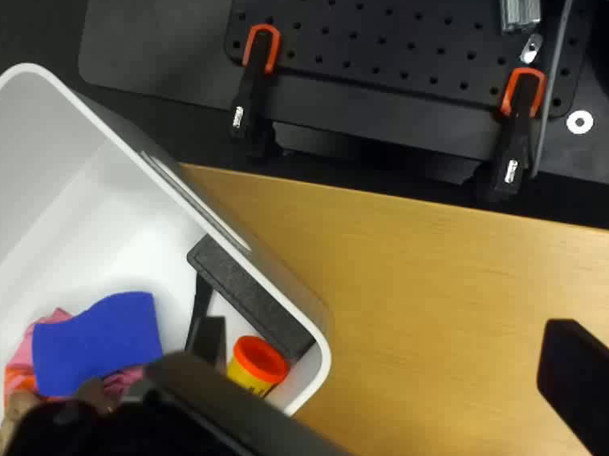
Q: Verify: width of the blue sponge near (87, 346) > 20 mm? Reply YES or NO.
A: YES
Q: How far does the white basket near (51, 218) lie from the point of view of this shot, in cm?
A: about 55.9 cm
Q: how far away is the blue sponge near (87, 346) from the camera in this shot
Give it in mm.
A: about 521 mm
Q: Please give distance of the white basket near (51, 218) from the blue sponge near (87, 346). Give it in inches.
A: about 5.1 in
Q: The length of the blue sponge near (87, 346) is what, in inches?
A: about 4.5 in
